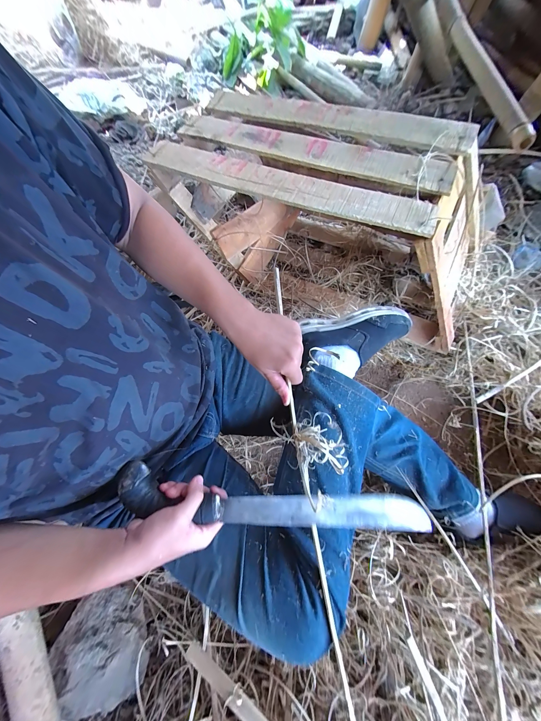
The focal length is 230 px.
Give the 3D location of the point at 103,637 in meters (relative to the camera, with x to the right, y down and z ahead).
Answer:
(-0.291, 0.485, 0.410)

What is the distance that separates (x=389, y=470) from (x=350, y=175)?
61.3 cm

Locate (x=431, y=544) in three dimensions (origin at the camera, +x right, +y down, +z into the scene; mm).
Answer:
(358, 409, 520)

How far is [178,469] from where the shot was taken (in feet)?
1.237

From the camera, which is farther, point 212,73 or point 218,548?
point 212,73

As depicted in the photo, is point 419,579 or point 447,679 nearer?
point 447,679

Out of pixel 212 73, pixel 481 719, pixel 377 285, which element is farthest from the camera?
pixel 212 73

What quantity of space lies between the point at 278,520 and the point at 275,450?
1.086 feet

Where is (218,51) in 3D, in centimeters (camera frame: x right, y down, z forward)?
(-27.2, -164.4, 125.2)

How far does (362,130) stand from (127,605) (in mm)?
1060

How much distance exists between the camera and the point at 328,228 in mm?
787

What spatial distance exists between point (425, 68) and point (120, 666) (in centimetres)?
195.2

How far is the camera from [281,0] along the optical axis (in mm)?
1076

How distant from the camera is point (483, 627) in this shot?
407 mm

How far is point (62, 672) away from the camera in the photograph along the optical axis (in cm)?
37.8

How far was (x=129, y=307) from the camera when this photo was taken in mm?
277

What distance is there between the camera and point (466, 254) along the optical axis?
60.4 centimetres

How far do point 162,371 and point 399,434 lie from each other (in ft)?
1.570

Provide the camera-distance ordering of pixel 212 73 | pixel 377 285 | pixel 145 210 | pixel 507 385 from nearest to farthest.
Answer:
pixel 145 210 < pixel 507 385 < pixel 377 285 < pixel 212 73

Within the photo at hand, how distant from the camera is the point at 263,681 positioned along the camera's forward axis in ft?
1.334

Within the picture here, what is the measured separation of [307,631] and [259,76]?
1869mm

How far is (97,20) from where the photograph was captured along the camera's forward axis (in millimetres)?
1394

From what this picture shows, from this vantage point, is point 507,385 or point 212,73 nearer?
point 507,385
